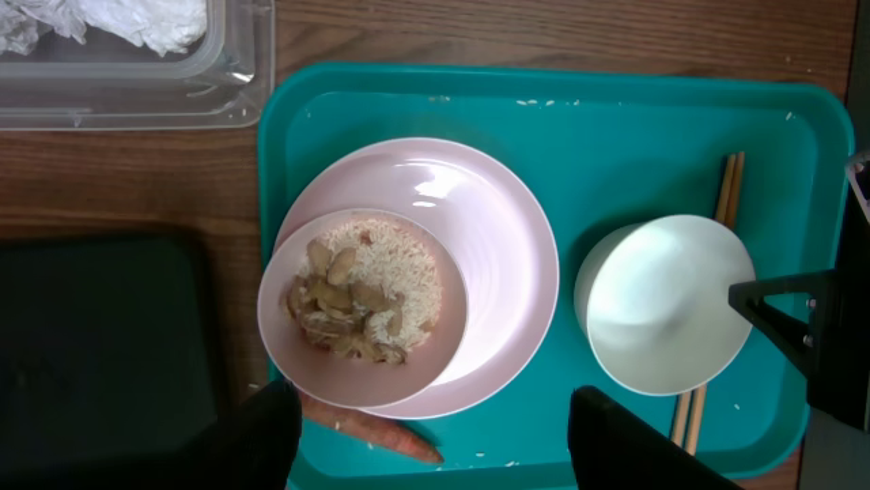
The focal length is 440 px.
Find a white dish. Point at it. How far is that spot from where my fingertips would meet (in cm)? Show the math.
Where the fingertips would meet: at (432, 402), depth ≈ 9.5 cm
White dish: at (666, 331), depth ≈ 32.3 cm
Ahead = object depth - fingertip depth = 32.3 - 9.5 = 22.8 cm
Right of the fingertips ≈ 16.9 cm
Down from the fingertips ≈ 2.9 cm
Total distance = sqrt(ahead^2 + right^2 + down^2) = sqrt(22.8^2 + 16.9^2 + 2.9^2) = 28.5 cm
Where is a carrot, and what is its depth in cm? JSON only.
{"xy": [363, 426], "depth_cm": 29.3}
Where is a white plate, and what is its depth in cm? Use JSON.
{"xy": [427, 178], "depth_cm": 28.8}
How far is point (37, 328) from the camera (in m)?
0.275
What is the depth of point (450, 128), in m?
0.291
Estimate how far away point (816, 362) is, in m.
0.225
